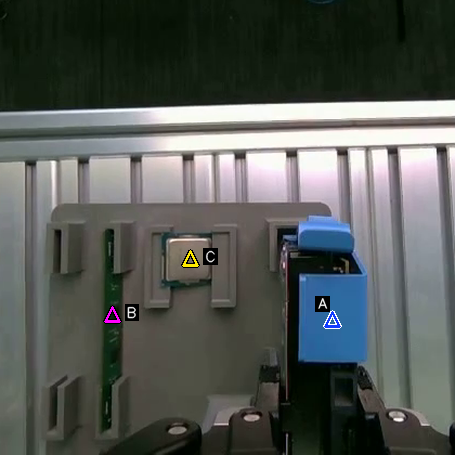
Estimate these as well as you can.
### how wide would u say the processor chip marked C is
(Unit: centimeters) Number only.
3.2

